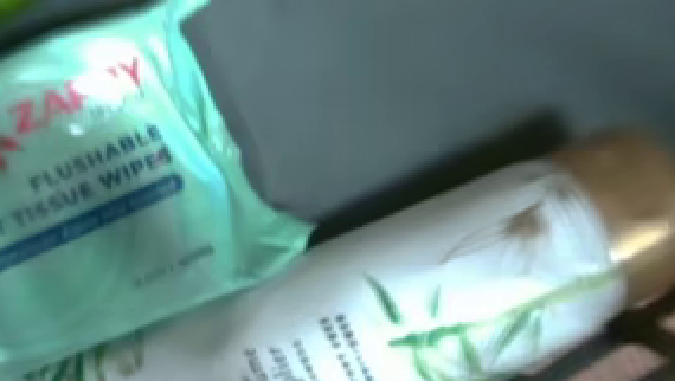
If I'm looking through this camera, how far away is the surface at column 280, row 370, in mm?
199 millimetres

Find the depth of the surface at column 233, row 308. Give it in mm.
207 millimetres

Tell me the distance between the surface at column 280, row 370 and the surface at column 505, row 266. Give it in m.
0.066 metres

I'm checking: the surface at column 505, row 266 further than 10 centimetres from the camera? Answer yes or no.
yes

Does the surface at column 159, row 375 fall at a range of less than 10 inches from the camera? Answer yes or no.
yes

